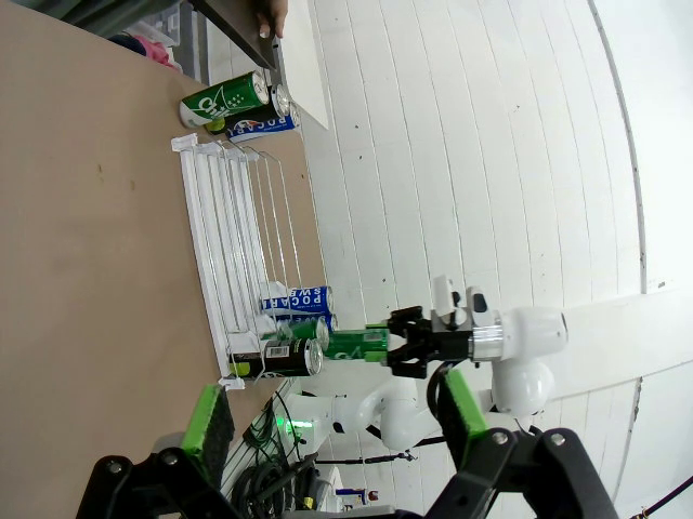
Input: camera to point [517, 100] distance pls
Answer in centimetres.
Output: 185.4 cm
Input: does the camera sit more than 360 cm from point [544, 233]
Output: No
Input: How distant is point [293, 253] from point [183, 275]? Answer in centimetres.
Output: 47.9 cm
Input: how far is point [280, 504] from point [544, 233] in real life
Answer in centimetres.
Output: 178.9 cm
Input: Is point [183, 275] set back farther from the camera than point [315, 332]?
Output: No
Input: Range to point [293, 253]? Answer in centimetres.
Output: 97.1 cm
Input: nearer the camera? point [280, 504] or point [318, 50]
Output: Point [280, 504]
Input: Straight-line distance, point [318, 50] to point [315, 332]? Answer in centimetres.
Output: 191.0 cm
